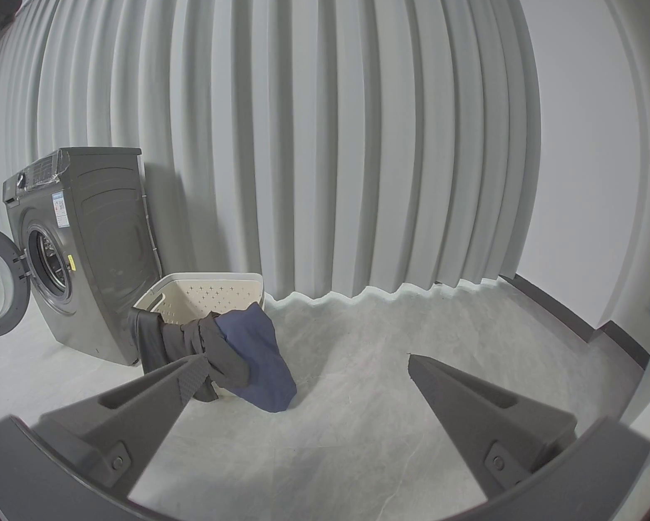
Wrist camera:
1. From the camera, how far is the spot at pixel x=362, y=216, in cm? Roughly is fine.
~102 cm
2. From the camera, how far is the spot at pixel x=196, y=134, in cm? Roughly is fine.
~80 cm
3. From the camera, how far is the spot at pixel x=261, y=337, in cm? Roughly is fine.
~52 cm
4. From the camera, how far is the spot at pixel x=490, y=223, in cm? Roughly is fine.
~112 cm
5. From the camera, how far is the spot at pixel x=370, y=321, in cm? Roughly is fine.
~106 cm
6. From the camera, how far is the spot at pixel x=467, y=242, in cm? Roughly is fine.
~115 cm
